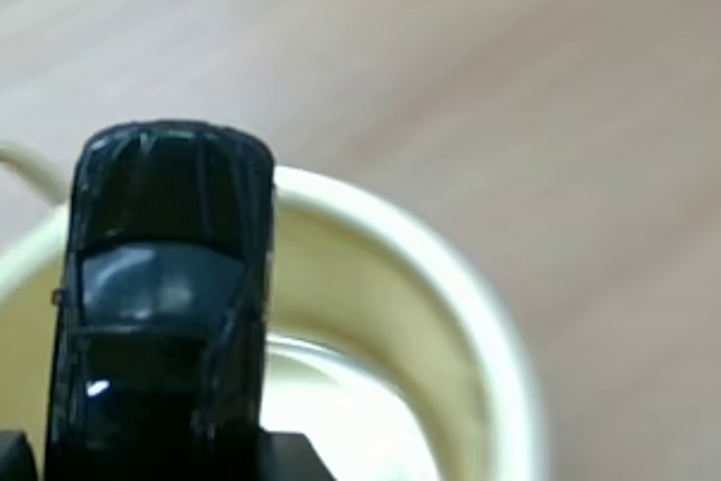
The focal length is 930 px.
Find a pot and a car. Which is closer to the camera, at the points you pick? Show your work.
Pot: at (448, 296), depth ~ 23.7 cm
Car: at (158, 377), depth ~ 11.1 cm
Depths: 11.1 < 23.7
Closer: car
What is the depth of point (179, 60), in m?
0.39
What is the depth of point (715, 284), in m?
0.29
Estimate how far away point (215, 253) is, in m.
0.12
